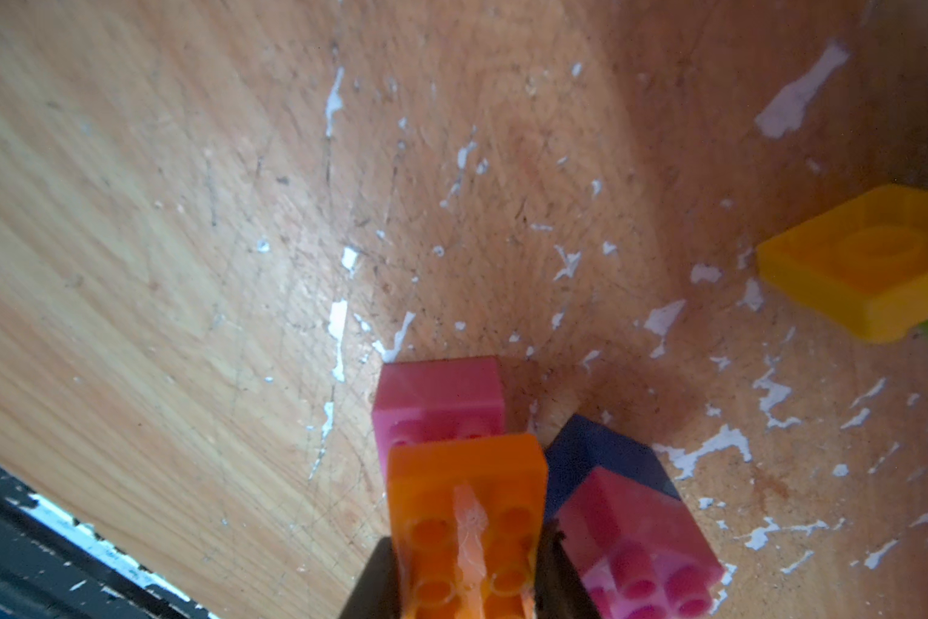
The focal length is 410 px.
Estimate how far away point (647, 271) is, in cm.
10.4
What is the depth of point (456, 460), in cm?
8.0
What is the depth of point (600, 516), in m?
0.097
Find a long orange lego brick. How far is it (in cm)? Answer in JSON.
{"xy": [466, 505], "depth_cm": 7.9}
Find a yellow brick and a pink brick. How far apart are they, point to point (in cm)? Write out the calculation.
Yellow brick: at (899, 259), depth ≈ 7.8 cm
Pink brick: at (439, 393), depth ≈ 10.0 cm
Offset in the image plane ≈ 9.4 cm
Depth offset = 10.0 - 7.8 = 2.2 cm
Total distance = sqrt(offset in the image plane^2 + depth offset^2) = sqrt(9.4^2 + 2.2^2) = 9.7 cm
